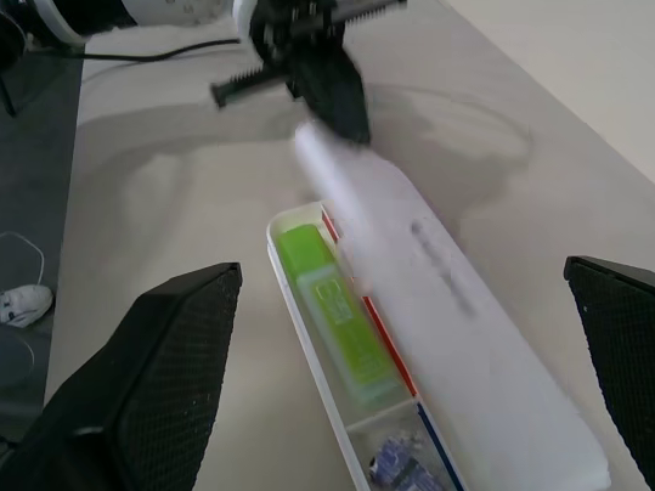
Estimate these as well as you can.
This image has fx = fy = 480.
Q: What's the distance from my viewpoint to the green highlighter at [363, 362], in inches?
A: 9.6in
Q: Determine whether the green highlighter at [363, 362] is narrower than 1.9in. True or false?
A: True
